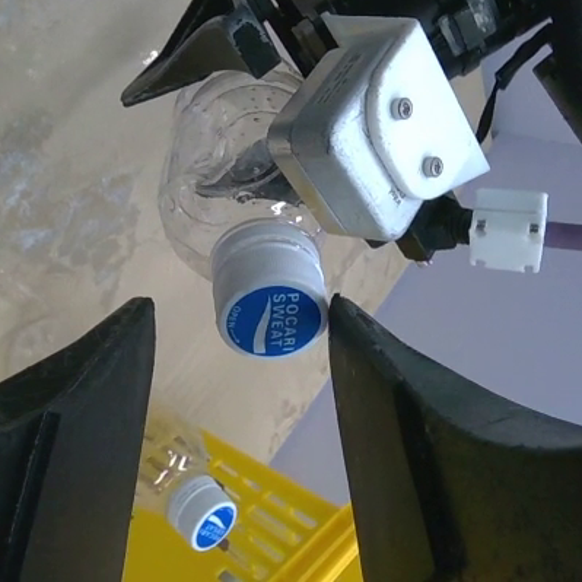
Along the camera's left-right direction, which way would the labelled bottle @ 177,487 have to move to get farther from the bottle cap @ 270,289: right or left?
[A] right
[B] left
B
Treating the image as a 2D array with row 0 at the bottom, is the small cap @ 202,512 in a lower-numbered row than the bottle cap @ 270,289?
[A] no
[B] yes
B
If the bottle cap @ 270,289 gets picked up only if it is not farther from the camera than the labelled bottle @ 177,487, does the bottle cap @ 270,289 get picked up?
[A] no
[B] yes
B
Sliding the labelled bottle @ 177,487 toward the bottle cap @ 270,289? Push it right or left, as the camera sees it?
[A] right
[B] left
A
